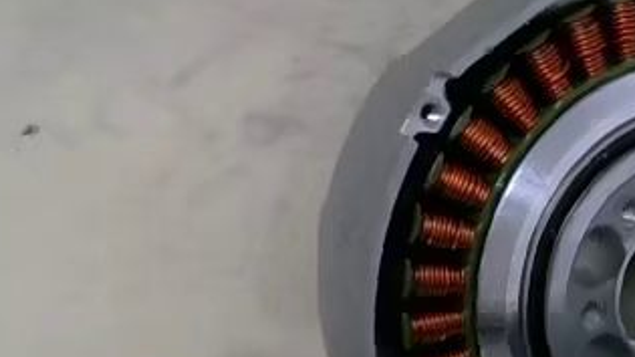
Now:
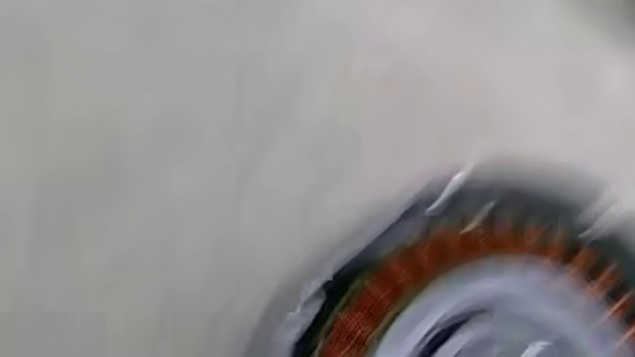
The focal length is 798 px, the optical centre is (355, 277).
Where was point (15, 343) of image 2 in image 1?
out of view
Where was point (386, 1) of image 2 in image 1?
out of view
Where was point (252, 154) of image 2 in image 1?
out of view
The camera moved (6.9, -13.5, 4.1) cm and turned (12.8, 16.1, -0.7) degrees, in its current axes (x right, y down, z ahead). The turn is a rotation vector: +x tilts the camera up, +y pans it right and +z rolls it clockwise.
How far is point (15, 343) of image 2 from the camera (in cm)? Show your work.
Same point in image 1: out of view, so can't triangulate
Depth ~ 12.2 cm
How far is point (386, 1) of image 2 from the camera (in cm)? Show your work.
Same point in image 1: out of view, so can't triangulate
Depth ~ 16.7 cm
